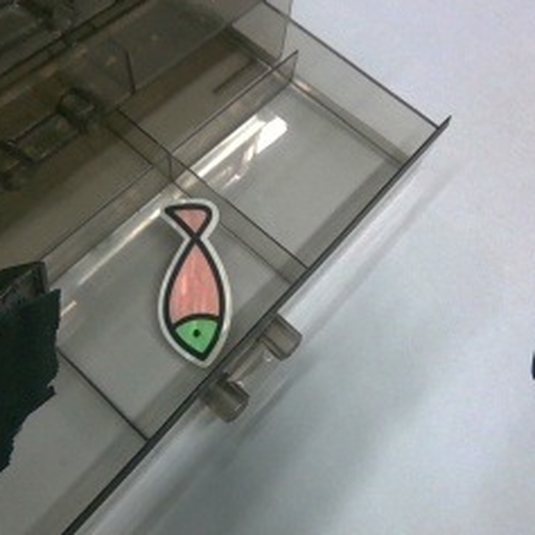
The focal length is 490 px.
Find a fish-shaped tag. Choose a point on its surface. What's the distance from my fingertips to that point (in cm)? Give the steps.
Where the fingertips would meet: pixel (290, 297), depth ≈ 11.4 cm
Fish-shaped tag: pixel (193, 294), depth ≈ 16.5 cm
Ahead = object depth - fingertip depth = 16.5 - 11.4 = 5.1 cm
Right of the fingertips ≈ -2.8 cm
Down from the fingertips ≈ 0.3 cm
Total distance = √(ahead² + right² + down²) = √(5.1² + (-2.8)² + 0.3²) = 5.8 cm
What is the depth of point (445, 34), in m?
0.240
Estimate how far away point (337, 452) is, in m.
0.156
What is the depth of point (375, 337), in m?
0.173
